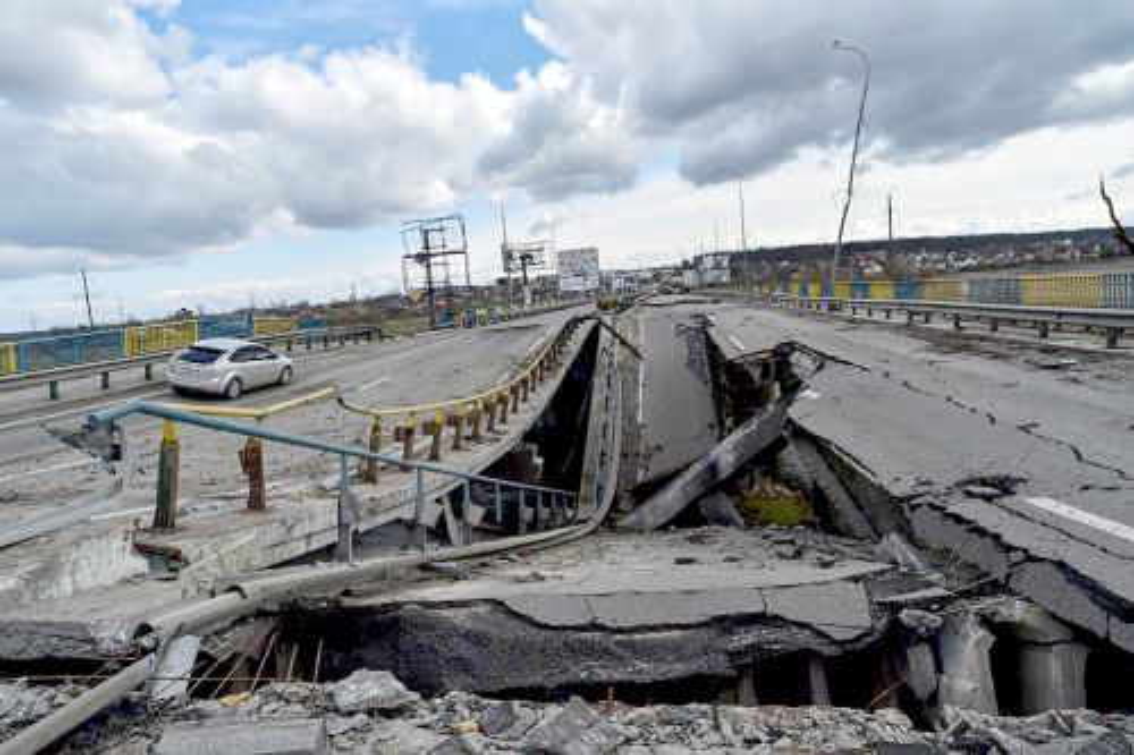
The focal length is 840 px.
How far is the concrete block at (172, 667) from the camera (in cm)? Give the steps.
Opposite edges: (184, 635), (165, 700)
Physical span ≈ 33.2 cm
Span in pixels = √((184 - 165)² + (700 - 635)²) = 68 px
Depth = focal length × physical span / span in pixels = 840 × 33.2 / 68 = 410.1 cm
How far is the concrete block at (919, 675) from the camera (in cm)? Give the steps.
Opposite edges: (923, 641), (923, 701)
Physical span ≈ 34.2 cm
Span in pixels = 701 - 641 = 60 px
Depth = focal length × physical span / span in pixels = 840 × 34.2 / 60 = 478.8 cm
